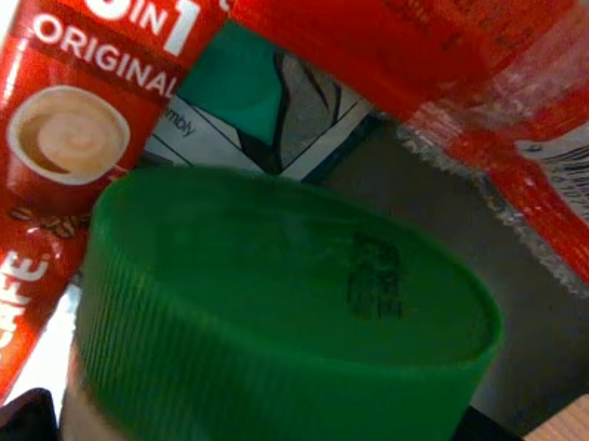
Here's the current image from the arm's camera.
Right or left? Which way must the red foil pouch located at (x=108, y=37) be moved for it to appear horizontally centred in the photo?
A. right
B. left
Answer: A. right
Which vertical direction in the frame moves the gripper away from the red foil pouch?
A. up
B. down
Answer: B. down
